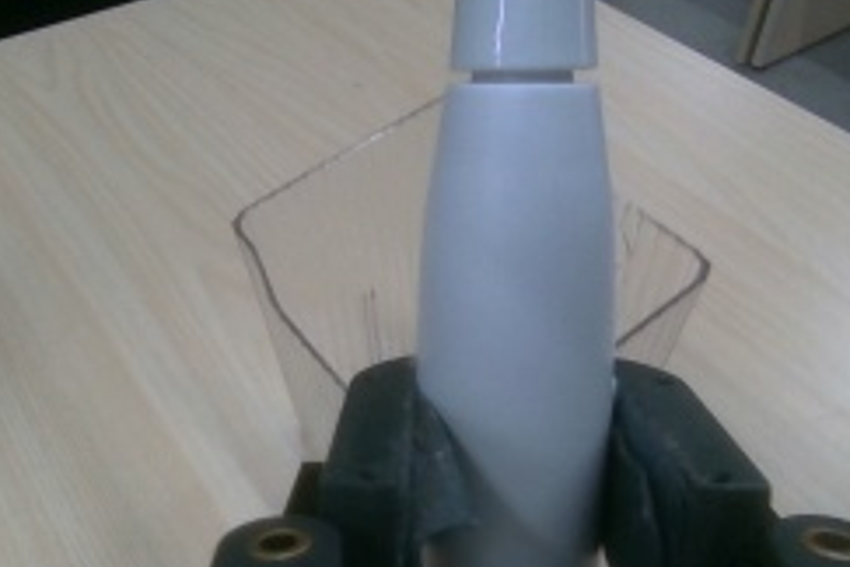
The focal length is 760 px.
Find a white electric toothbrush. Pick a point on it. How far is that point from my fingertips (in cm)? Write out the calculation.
Where the fingertips would meet: at (499, 411), depth ≈ 11.2 cm
White electric toothbrush: at (519, 243), depth ≈ 8.3 cm
Ahead = object depth - fingertip depth = 8.3 - 11.2 = -2.9 cm
Right of the fingertips ≈ 0.0 cm
Down from the fingertips ≈ -2.0 cm
Total distance = √(ahead² + right² + down²) = √((-2.9)² + 0.0² + (-2.0)²) = 3.5 cm
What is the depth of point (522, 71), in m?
0.084
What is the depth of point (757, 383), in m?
0.322
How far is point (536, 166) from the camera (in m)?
0.082
